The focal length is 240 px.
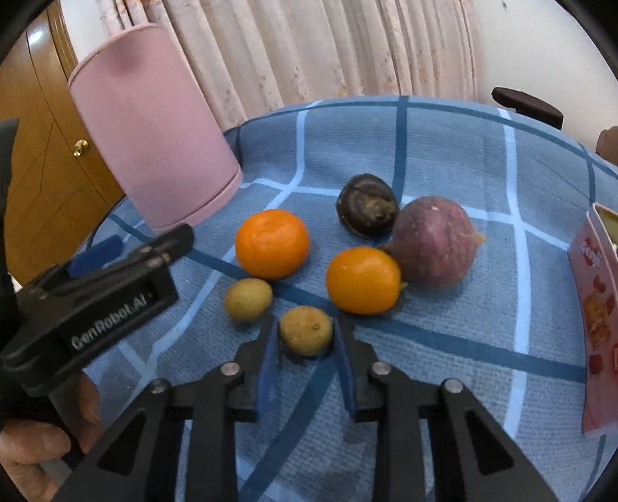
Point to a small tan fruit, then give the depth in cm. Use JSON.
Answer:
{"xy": [248, 298], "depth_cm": 12.9}

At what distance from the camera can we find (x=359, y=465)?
7.4cm

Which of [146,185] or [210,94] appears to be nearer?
[146,185]

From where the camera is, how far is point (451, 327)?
0.107 metres

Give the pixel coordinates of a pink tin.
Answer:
[600,308]

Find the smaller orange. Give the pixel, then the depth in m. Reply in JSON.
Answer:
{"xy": [364, 280], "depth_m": 0.111}

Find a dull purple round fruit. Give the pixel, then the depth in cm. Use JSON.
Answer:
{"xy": [434, 241], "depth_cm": 9.9}

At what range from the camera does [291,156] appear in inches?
9.79

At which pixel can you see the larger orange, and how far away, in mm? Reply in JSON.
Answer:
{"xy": [271, 243], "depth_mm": 138}

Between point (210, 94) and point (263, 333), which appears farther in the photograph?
point (210, 94)

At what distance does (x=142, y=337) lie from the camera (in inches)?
5.78

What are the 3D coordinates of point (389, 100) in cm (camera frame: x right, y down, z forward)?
(8.0, -14.9, 19.6)

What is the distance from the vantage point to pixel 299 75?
2.611 ft

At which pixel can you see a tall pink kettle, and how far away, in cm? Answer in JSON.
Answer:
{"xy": [153, 126], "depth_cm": 16.5}

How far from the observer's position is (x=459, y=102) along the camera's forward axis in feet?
0.551

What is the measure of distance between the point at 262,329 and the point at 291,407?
43 millimetres

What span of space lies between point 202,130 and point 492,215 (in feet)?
0.891

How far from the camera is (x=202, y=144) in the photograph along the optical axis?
211 millimetres

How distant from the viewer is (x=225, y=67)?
620mm

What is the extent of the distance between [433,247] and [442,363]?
0.057 m

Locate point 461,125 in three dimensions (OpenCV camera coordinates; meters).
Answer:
(0.134, -0.112, 0.161)

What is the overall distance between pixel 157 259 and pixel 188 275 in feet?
0.364
